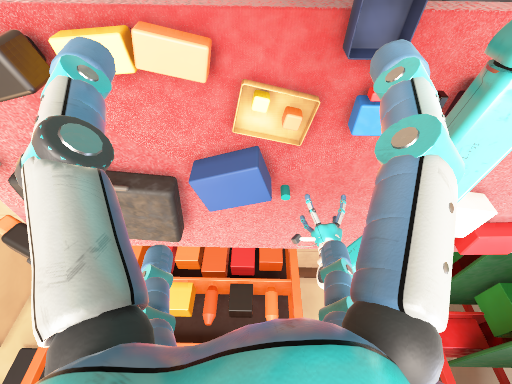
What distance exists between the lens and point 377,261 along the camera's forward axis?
49mm

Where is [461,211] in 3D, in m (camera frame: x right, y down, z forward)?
(0.745, 0.071, 0.964)

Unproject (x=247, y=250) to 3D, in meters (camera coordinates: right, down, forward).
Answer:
(-0.080, 0.552, 2.507)

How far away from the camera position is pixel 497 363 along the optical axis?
196.0 centimetres

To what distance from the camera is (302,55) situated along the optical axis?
661 millimetres

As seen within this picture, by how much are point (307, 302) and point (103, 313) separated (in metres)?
3.364

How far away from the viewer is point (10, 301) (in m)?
2.869

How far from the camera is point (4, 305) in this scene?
2.801 m

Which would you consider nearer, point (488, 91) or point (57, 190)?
point (57, 190)

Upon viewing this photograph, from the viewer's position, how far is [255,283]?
229.2cm

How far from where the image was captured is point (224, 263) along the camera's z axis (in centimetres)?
241.8

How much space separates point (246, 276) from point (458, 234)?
6.236ft

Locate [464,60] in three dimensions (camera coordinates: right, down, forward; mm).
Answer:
(521, -329, 664)

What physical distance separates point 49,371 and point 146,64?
0.708 meters

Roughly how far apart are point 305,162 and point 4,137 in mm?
1000

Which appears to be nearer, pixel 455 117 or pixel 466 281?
pixel 455 117

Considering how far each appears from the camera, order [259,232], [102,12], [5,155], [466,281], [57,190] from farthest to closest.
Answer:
[466,281]
[259,232]
[5,155]
[102,12]
[57,190]

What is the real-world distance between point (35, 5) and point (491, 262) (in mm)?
2557

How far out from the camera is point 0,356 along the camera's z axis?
2711 millimetres

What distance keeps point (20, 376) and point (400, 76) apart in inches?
149.01

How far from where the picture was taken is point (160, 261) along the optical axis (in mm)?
143

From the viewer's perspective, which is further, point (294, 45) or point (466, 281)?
point (466, 281)

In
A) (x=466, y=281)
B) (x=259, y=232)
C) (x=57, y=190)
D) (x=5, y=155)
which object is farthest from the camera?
(x=466, y=281)
